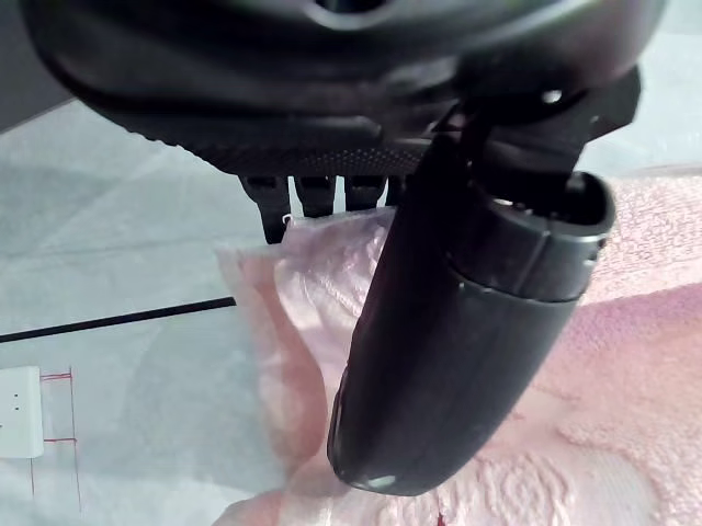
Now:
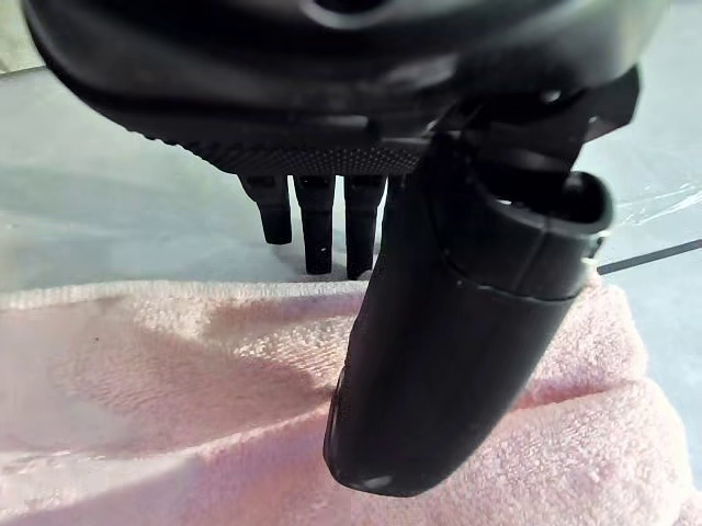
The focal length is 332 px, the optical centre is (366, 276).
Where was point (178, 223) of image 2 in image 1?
hidden
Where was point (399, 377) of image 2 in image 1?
on the gripper
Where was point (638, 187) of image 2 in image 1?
out of view
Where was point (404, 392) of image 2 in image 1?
on the gripper
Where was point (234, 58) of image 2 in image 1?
on the gripper
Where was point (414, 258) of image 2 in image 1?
on the gripper
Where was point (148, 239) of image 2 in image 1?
hidden
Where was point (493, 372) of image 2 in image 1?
on the gripper
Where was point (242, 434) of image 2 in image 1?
hidden
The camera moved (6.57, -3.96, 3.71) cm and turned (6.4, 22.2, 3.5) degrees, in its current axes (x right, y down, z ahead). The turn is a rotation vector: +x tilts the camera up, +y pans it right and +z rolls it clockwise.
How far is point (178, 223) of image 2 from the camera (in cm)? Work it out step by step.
Match in image 1: hidden, so can't triangulate
Depth by eye ≈ 17.8 cm
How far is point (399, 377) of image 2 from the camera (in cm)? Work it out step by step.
Match in image 1: it moves with the camera, so can't triangulate
Depth by eye ≈ 5.7 cm
